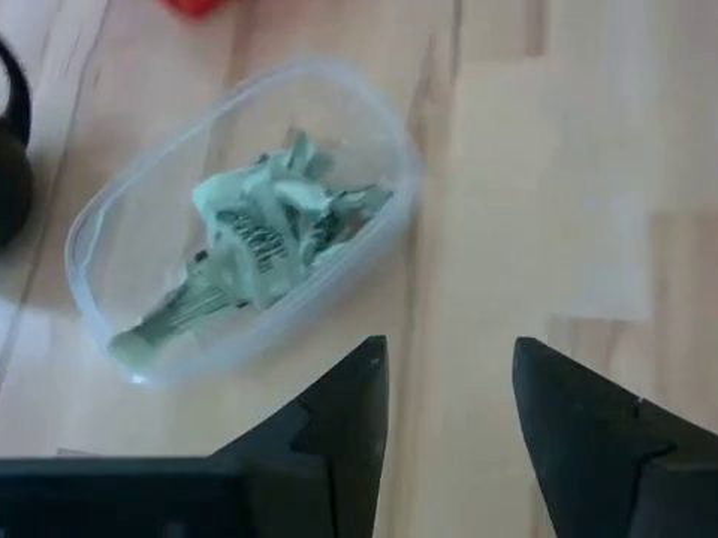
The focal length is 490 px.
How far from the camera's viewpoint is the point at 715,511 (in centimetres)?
4.3

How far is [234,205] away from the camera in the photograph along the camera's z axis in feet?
0.68

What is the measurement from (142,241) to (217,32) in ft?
0.43

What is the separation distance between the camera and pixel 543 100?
22.3cm

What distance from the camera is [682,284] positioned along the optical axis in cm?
18.3

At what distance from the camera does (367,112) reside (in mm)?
249

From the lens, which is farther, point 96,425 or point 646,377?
point 96,425

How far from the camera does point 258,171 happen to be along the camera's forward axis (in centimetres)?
21.5

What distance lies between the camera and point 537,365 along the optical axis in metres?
0.09

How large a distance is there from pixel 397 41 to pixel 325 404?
233 millimetres

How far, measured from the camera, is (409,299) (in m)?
0.21

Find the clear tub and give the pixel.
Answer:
(127,224)

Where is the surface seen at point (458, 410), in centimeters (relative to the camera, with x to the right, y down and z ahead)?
(4.1, 5.8, 19.5)

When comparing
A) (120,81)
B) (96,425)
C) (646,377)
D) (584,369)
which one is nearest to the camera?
(584,369)

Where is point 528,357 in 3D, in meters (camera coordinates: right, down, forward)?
(0.034, 0.018, 0.093)

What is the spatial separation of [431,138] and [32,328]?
0.752ft

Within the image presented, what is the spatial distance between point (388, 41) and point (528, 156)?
0.335 ft

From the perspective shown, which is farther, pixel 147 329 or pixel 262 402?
pixel 262 402
